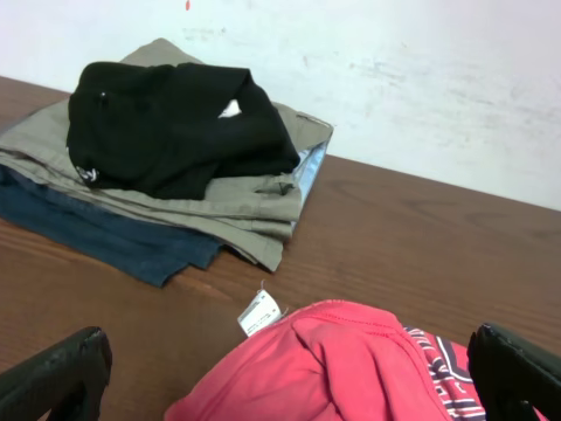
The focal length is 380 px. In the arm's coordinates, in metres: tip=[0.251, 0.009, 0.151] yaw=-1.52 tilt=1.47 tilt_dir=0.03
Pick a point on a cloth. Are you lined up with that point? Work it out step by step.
Cloth: pixel (154, 144)
Spot straight below the gripper: below the picture
Error right in the picture ≈ -0.105 m
Error up in the picture ≈ 0.247 m
Picture right, in the arm's axes = (cos(yaw), sin(yaw)) = (cos(-1.52), sin(-1.52)) = (0.051, -0.999)
Picture up, in the arm's axes = (-sin(yaw), cos(yaw)) = (0.999, 0.051)
Move = error right * picture right + error up * picture up = -0.105 * (0.051, -0.999) + 0.247 * (0.999, 0.051) = (0.241, 0.117) m
New position = tip + move = (0.251, 0.009) + (0.241, 0.117) = (0.492, 0.126) m
Distance to move = sqrt(0.241^2 + 0.117^2) = 0.268 m
Lined up (within 0.02 m)? 0.268 >= 0.02, so no
